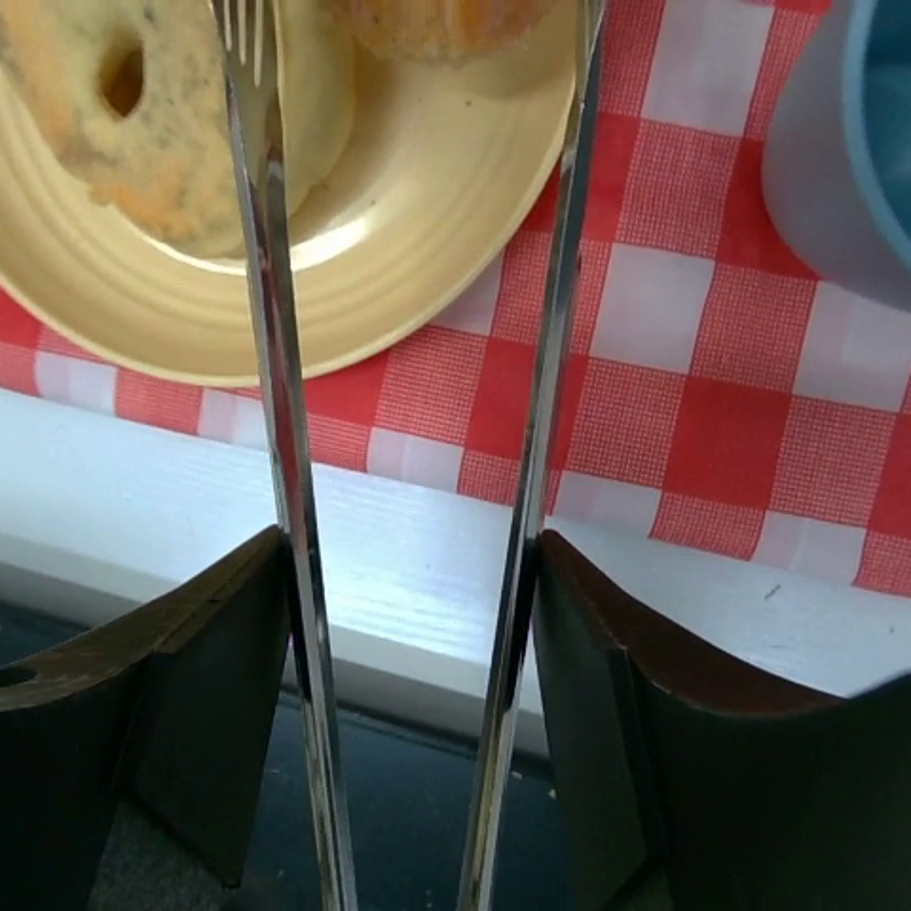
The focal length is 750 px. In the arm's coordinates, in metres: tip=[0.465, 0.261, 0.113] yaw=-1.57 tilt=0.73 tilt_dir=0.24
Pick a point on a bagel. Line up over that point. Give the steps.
Bagel: pixel (116, 80)
Where the gripper would land: (473, 474)
Gap right in the image ≈ -0.089 m
Gap up in the image ≈ 0.106 m
Image right, in the arm's axes = (cos(yaw), sin(yaw)) = (cos(-1.57), sin(-1.57)) = (0.001, -1.000)
Image up, in the arm's axes = (-sin(yaw), cos(yaw)) = (1.000, 0.001)
Move = gap right × image right + gap up × image up = -0.089 × (0.001, -1.000) + 0.106 × (1.000, 0.001) = (0.106, 0.089) m
New position = tip + move = (0.465, 0.261) + (0.106, 0.089) = (0.571, 0.350) m
Distance to move = √(0.106² + 0.089²) = 0.138 m
Already lined up (within 0.02 m)? 0.138 ≥ 0.02, so no
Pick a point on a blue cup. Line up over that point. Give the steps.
Blue cup: pixel (898, 150)
Where the gripper would land: (473, 474)
Gap right in the image ≈ 0.110 m
Gap up in the image ≈ 0.089 m
Image right, in the arm's axes = (cos(yaw), sin(yaw)) = (cos(-1.57), sin(-1.57)) = (0.001, -1.000)
Image up, in the arm's axes = (-sin(yaw), cos(yaw)) = (1.000, 0.001)
Move = gap right × image right + gap up × image up = 0.110 × (0.001, -1.000) + 0.089 × (1.000, 0.001) = (0.089, -0.110) m
New position = tip + move = (0.465, 0.261) + (0.089, -0.110) = (0.554, 0.151) m
Distance to move = √(0.089² + (-0.110)²) = 0.141 m
Already lined up (within 0.02 m)? 0.141 ≥ 0.02, so no
